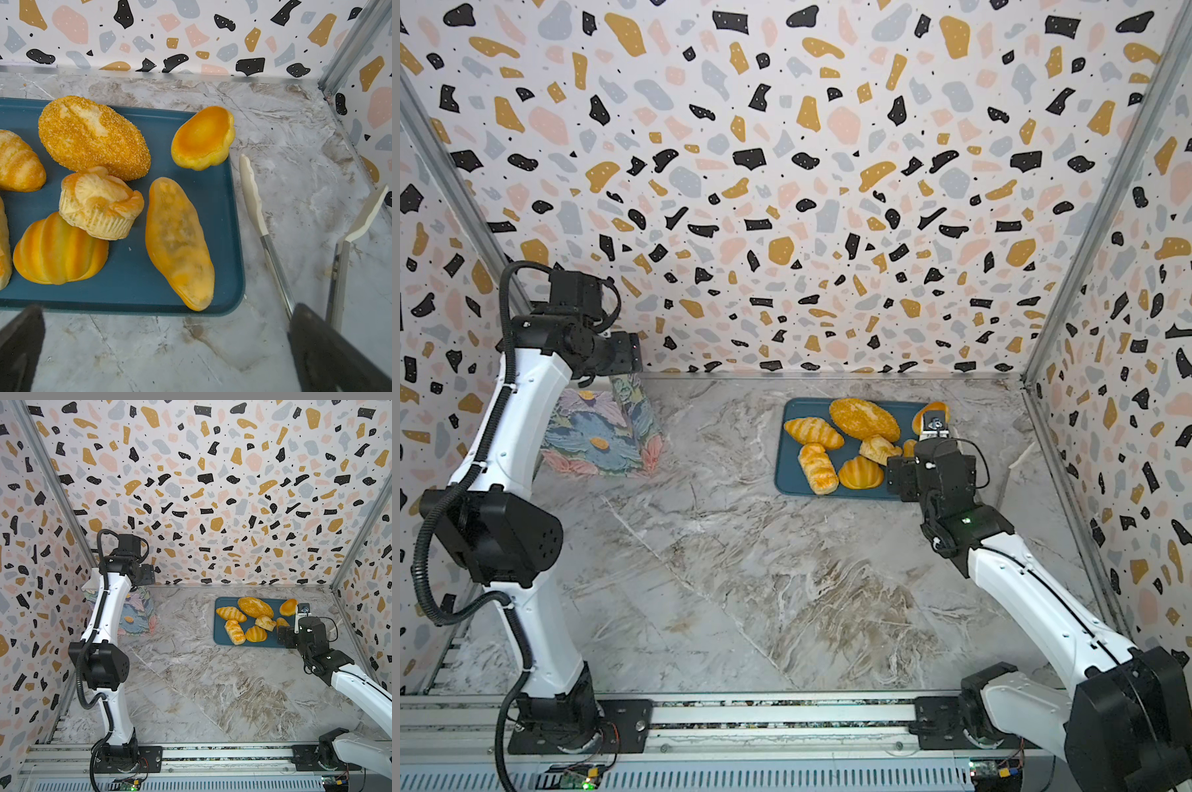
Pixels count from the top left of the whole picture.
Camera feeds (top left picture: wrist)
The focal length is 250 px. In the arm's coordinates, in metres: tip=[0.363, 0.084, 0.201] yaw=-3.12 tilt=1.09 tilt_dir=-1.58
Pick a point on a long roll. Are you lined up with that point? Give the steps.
Long roll: pixel (178, 243)
Spot straight below the gripper: (155, 348)
Gap right in the picture ≈ 0.022 m
Gap up in the picture ≈ 0.082 m
Picture right, in the arm's axes = (cos(yaw), sin(yaw)) = (cos(-3.12), sin(-3.12)) = (-1.000, -0.022)
Picture up, in the arm's axes = (-sin(yaw), cos(yaw)) = (0.022, -1.000)
Move = gap right * picture right + gap up * picture up = 0.022 * (-1.000, -0.022) + 0.082 * (0.022, -1.000) = (-0.020, -0.082) m
Goal = tip + move = (0.363, 0.084) + (-0.020, -0.082) = (0.343, 0.002) m
Length of the move = sqrt((-0.020)^2 + (-0.082)^2) = 0.084 m
Lined up (within 0.02 m)? 0.084 >= 0.02, so no
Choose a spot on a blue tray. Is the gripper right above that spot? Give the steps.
Blue tray: pixel (124, 290)
Spot straight below the gripper: (155, 348)
Gap right in the picture ≈ -0.034 m
Gap up in the picture ≈ 0.049 m
Picture right, in the arm's axes = (cos(yaw), sin(yaw)) = (cos(-3.12), sin(-3.12)) = (-1.000, -0.022)
Picture up, in the arm's axes = (-sin(yaw), cos(yaw)) = (0.022, -1.000)
Move = gap right * picture right + gap up * picture up = -0.034 * (-1.000, -0.022) + 0.049 * (0.022, -1.000) = (0.035, -0.048) m
Goal = tip + move = (0.363, 0.084) + (0.035, -0.048) = (0.398, 0.036) m
Length of the move = sqrt(0.035^2 + (-0.048)^2) = 0.059 m
Lined up (within 0.02 m)? 0.059 >= 0.02, so no
